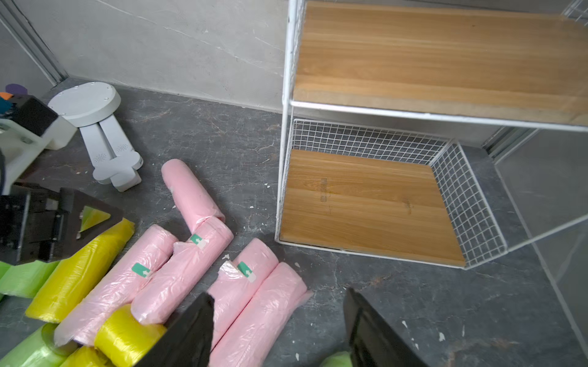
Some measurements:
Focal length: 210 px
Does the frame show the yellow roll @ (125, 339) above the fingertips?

no

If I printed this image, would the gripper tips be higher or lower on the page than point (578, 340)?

higher

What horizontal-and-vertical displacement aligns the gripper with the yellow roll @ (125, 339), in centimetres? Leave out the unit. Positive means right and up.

-16.9, -15.0

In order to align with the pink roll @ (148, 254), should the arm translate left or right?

left

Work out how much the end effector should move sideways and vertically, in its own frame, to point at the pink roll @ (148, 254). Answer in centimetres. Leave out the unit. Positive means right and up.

-18.1, -11.3

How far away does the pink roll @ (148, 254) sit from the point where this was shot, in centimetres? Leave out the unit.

27.4

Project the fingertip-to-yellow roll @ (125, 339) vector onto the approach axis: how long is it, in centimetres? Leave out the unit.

6.3

